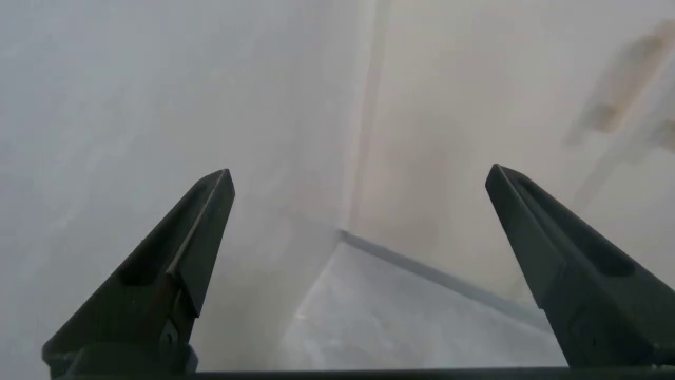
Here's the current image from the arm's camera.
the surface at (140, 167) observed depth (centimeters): 28
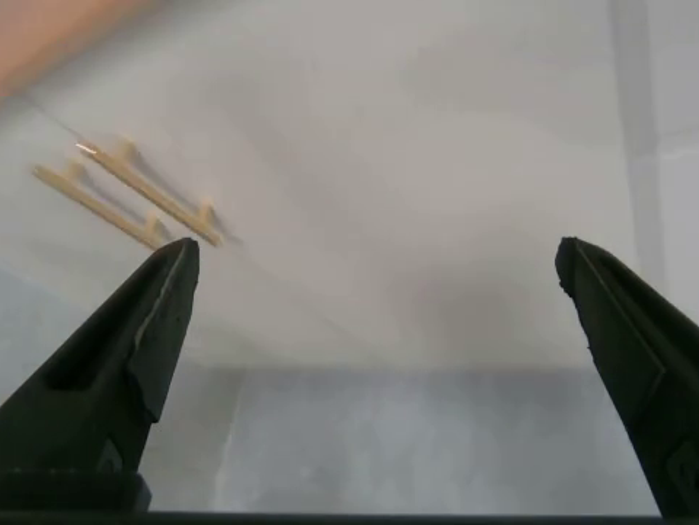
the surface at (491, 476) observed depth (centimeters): 78
